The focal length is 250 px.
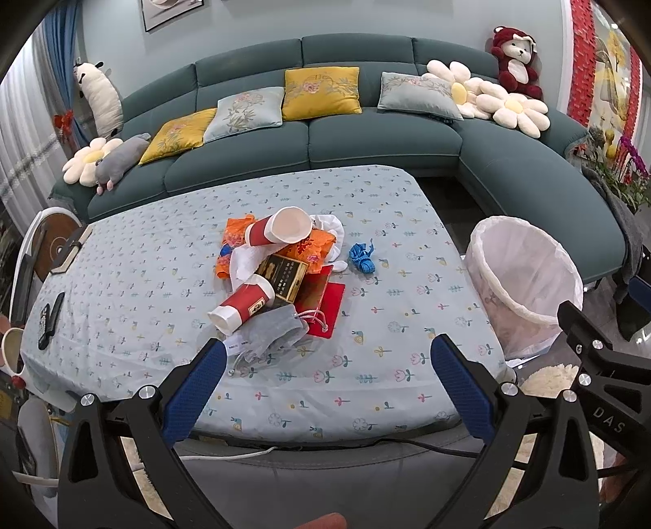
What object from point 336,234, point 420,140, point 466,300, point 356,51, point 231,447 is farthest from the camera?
point 356,51

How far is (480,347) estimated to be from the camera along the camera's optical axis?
0.906 ft

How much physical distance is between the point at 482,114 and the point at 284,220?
1.483 metres

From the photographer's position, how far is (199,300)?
0.375 meters

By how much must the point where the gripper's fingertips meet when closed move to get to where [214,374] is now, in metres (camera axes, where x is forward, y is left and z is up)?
(-0.035, 0.050, -0.014)

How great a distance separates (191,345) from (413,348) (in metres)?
0.312

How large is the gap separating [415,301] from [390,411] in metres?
0.159

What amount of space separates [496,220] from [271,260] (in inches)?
16.74

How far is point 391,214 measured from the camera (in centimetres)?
47.5

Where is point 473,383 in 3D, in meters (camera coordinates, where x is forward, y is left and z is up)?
(0.072, -0.053, -0.043)

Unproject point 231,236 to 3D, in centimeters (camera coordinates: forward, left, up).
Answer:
(45.3, 18.2, 5.3)

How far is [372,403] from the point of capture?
253mm

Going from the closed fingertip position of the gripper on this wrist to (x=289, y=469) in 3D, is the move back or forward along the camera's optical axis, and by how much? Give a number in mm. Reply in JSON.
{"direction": "forward", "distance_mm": 62}

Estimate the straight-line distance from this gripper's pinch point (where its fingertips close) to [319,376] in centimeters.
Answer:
18.3

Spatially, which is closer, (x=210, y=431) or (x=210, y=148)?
(x=210, y=431)

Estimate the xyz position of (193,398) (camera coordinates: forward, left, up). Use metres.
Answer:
(0.076, 0.051, -0.052)

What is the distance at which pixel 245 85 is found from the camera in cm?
118.8

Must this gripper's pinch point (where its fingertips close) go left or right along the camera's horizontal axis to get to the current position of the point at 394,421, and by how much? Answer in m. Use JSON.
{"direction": "right", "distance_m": 0.077}

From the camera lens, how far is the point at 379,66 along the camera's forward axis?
1.158 meters

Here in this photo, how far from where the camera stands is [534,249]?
0.401m

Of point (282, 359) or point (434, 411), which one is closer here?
point (434, 411)

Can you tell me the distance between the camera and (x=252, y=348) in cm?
27.6

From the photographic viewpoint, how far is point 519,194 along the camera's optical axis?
2.025 feet

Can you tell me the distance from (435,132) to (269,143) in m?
0.731

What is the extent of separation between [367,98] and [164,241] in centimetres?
129.1

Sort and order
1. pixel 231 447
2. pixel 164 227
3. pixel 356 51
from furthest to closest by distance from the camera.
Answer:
pixel 356 51
pixel 164 227
pixel 231 447

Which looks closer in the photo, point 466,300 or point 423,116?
point 466,300
